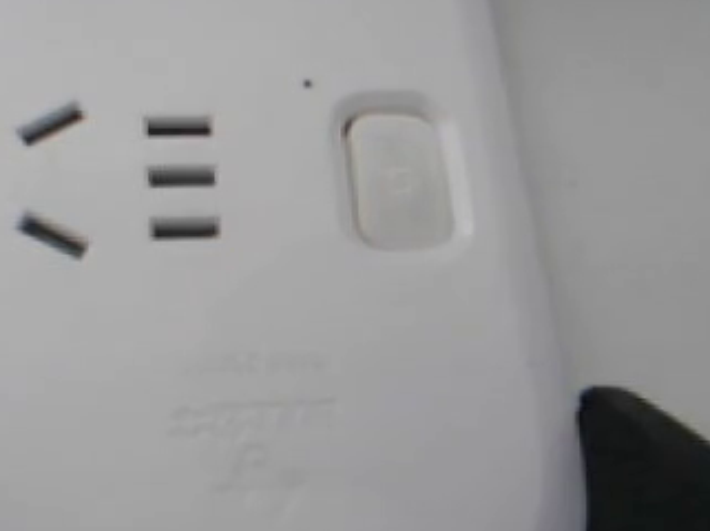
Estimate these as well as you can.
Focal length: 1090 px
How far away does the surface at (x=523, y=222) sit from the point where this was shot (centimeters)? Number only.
13.2
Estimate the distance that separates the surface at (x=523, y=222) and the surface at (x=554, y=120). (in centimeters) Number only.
4.1
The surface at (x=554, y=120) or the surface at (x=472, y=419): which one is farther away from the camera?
surface at (x=554, y=120)
